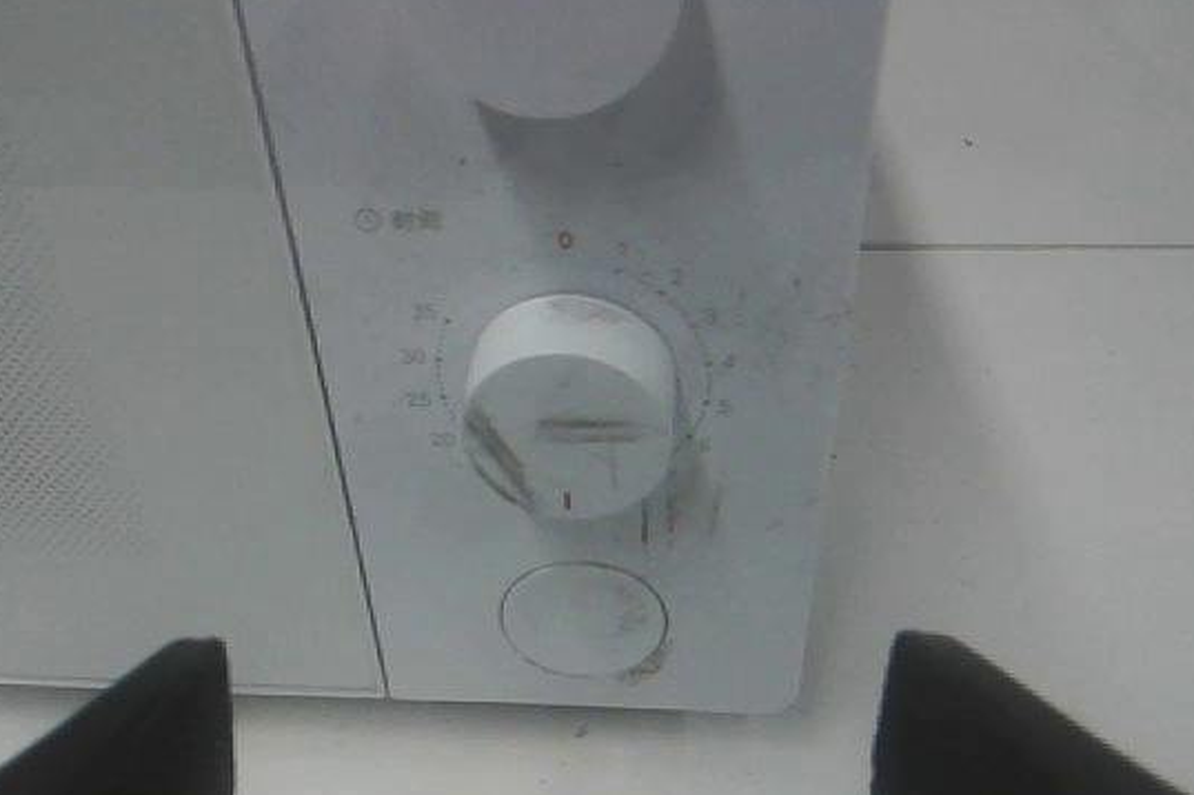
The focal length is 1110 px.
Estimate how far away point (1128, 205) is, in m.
0.47
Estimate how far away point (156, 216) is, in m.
0.18
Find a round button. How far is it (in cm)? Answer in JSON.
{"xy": [584, 616], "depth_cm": 23.3}
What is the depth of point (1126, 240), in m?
0.45
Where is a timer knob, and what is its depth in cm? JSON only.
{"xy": [571, 411], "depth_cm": 18.1}
